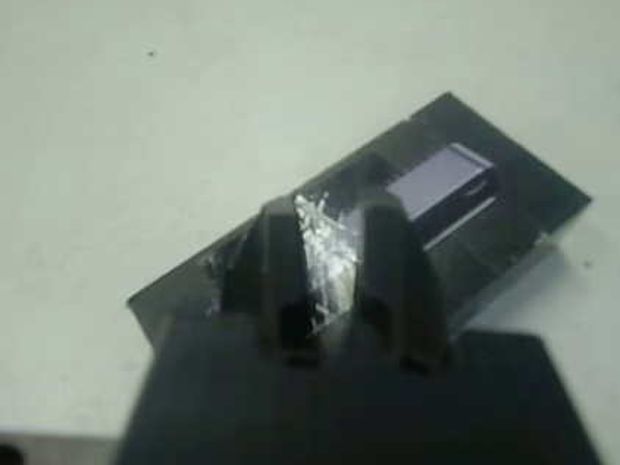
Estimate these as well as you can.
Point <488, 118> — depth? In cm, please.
14.0 cm

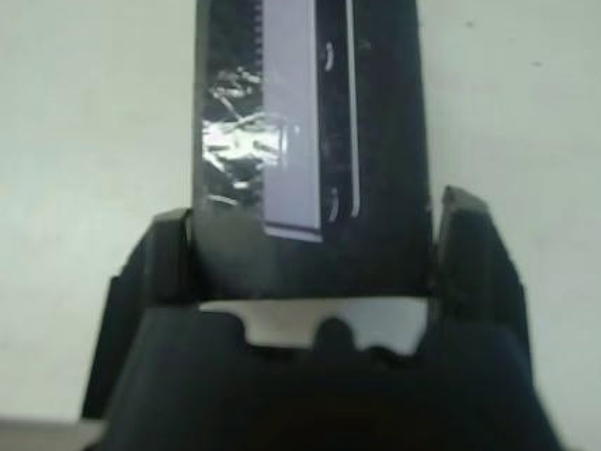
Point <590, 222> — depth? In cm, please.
14.4 cm

